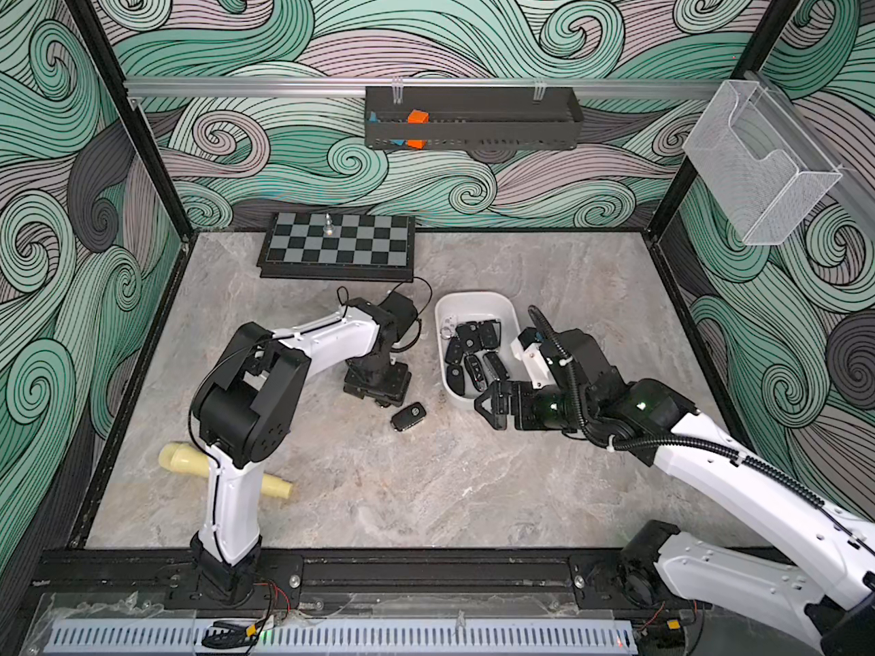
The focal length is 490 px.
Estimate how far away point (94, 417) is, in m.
0.916
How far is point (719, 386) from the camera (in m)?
1.015
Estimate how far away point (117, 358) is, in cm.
98.6
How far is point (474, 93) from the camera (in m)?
0.957
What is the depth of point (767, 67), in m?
0.904
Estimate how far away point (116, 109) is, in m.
0.985
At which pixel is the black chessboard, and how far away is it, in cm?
(296, 246), 115.9 cm
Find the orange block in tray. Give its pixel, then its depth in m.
(415, 116), 0.886 m
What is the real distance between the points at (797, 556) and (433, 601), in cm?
48.3
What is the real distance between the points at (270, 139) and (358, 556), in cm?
83.0
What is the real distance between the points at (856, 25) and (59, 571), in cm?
146.3
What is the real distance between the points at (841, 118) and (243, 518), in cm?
103.6
